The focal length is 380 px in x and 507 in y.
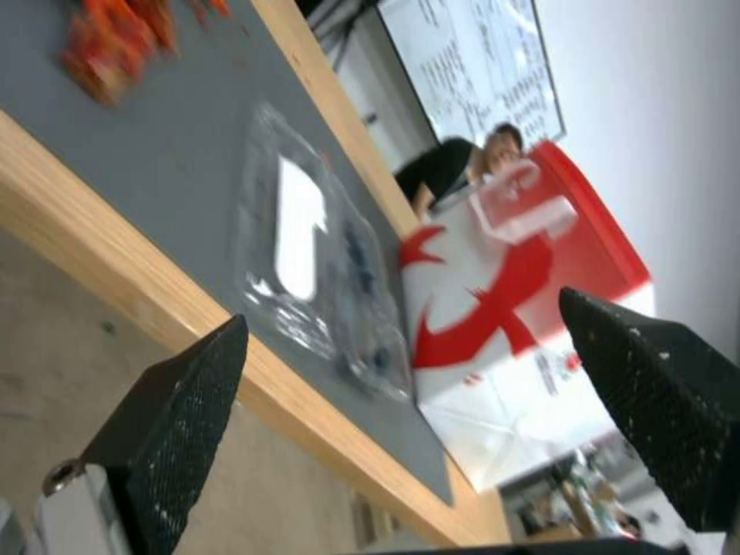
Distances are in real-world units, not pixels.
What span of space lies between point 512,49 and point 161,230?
9.739ft

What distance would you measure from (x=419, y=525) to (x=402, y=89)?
3024 millimetres

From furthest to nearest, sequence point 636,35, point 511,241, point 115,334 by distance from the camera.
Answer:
point 636,35 → point 115,334 → point 511,241

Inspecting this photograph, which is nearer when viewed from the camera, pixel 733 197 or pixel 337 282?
pixel 337 282

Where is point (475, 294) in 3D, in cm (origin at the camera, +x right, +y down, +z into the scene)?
(14.7, 0.7, 51.0)

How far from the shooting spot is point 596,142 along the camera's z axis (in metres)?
2.933

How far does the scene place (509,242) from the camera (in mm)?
510

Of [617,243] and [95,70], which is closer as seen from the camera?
[95,70]

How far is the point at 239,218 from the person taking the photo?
294 mm

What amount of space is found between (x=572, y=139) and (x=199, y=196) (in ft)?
10.737

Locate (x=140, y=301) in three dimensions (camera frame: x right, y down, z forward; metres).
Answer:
(-0.124, 0.005, 0.205)

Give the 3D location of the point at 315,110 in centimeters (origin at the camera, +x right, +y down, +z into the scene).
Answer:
(-8.1, -20.7, 58.4)

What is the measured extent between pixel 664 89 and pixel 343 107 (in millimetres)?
3107

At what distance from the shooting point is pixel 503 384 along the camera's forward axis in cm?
46.4

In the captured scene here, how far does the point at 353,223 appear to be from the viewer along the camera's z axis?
1.510ft

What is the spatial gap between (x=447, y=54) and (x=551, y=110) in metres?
0.884

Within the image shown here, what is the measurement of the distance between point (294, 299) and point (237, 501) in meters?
1.020

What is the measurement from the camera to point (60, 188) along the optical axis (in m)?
0.183

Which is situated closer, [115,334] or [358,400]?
[358,400]

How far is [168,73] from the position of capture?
28.9cm

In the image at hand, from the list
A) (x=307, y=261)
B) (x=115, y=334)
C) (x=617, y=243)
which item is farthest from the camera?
(x=115, y=334)

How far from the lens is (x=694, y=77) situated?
8.876 ft

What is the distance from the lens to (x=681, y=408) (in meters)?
0.074
